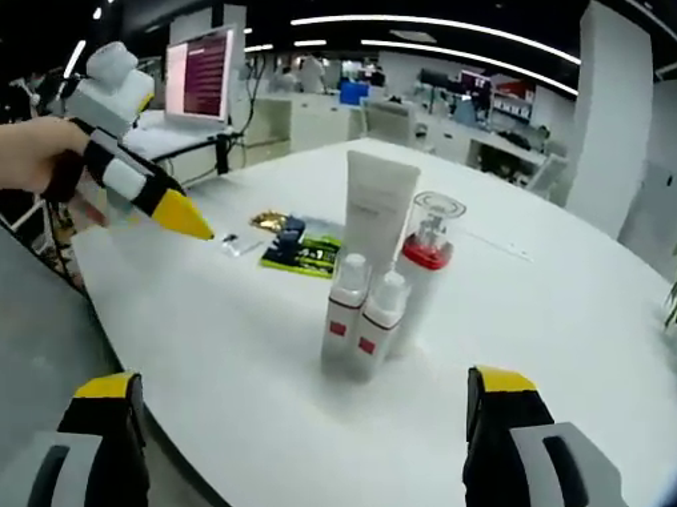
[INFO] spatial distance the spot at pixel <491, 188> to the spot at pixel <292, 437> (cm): 94
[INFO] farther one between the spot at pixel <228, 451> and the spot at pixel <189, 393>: spot at pixel <189, 393>
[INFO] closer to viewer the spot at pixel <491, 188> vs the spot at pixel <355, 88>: spot at pixel <491, 188>
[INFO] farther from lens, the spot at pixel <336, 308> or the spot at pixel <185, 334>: spot at pixel <185, 334>
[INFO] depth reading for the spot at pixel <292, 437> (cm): 20
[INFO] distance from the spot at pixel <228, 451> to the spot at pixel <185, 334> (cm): 14
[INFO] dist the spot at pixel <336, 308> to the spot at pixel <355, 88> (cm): 286
